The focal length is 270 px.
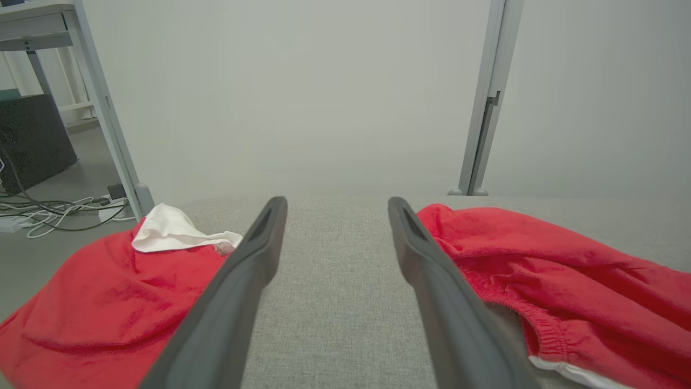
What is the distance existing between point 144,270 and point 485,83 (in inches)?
28.14

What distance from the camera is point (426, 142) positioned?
2.248 ft

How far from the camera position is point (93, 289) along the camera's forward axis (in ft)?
0.696

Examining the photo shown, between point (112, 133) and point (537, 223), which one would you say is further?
point (112, 133)

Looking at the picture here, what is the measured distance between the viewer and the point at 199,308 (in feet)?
0.200

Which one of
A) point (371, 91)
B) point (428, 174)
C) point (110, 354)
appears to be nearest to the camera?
point (110, 354)

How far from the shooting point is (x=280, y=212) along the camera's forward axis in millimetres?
96

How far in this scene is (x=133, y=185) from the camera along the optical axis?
0.833 m

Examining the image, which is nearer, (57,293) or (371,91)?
(57,293)

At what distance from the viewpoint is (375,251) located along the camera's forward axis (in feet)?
1.011

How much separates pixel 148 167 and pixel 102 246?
2.189 ft

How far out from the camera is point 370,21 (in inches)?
22.88

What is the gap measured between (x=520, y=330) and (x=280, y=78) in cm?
65.5

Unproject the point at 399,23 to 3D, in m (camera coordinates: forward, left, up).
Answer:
(0.578, -0.119, 0.360)

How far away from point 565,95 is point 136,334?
2.836ft

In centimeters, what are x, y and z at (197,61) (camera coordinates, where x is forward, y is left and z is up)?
(64.7, 36.7, 31.0)

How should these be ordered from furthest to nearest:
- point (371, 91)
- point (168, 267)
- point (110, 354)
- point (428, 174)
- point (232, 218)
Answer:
point (428, 174) > point (371, 91) > point (232, 218) > point (168, 267) > point (110, 354)

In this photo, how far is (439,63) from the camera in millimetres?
604

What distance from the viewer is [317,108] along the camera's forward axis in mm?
671

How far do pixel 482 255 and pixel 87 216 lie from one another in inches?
60.33

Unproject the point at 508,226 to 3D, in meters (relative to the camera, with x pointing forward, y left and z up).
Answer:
(0.261, -0.162, -0.039)

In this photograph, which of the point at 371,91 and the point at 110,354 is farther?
the point at 371,91

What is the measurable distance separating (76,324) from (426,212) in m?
0.337
